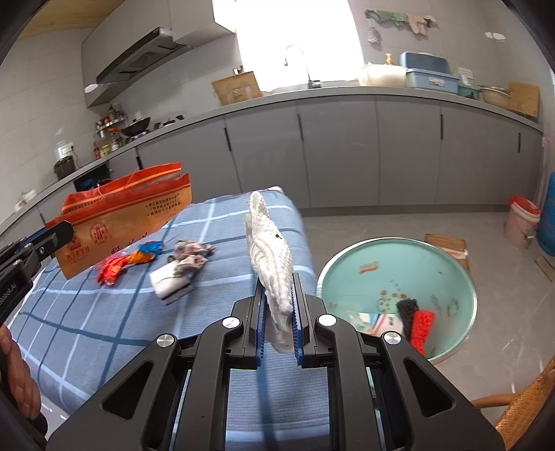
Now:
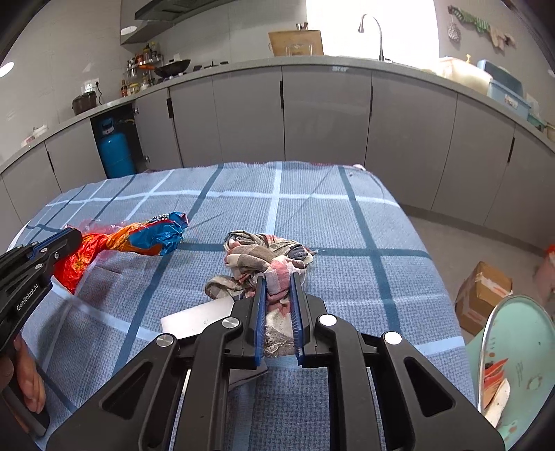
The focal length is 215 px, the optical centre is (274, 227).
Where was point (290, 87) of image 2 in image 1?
[233, 131]
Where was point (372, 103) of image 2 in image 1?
[302, 128]
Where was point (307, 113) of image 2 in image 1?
[251, 150]
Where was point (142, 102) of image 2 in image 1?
[115, 162]
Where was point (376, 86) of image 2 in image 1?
[302, 113]
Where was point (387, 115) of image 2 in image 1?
[317, 135]
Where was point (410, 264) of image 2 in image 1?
hidden
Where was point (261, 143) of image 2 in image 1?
[220, 184]
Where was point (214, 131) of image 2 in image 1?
hidden
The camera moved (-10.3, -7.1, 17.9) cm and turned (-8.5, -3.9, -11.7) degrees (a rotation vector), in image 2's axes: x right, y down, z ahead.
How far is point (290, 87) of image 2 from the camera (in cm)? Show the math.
In image 1: (233, 131)
Lens distortion: too large to triangulate
Estimated depth ≈ 86.7 cm
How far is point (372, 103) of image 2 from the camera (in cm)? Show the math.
In image 1: (302, 128)
Lens distortion: too large to triangulate
Estimated depth ≈ 76.4 cm
